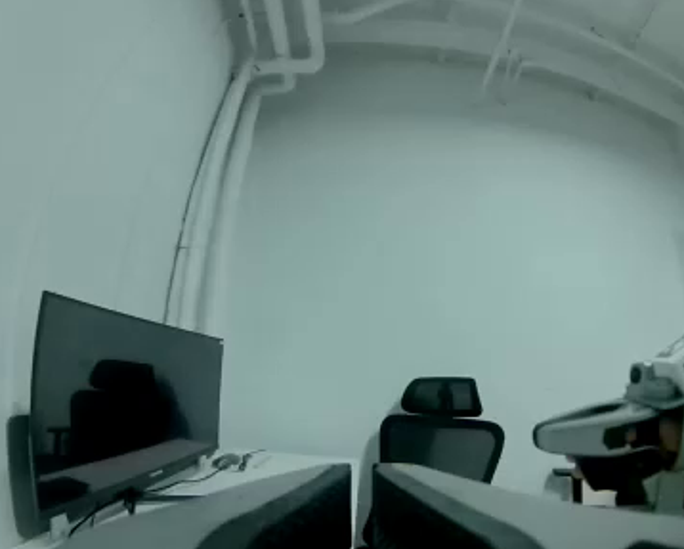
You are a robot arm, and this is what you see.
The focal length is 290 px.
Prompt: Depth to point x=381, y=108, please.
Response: The camera is separated from point x=381, y=108 by 189.1 cm.

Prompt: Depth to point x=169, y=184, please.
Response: The camera is separated from point x=169, y=184 by 101.1 cm.

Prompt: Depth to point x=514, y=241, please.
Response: The camera is separated from point x=514, y=241 by 147.9 cm.

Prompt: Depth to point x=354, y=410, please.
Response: The camera is separated from point x=354, y=410 by 122.6 cm.

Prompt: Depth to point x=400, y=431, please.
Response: The camera is separated from point x=400, y=431 by 112.2 cm.

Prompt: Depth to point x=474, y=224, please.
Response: The camera is separated from point x=474, y=224 by 152.2 cm.

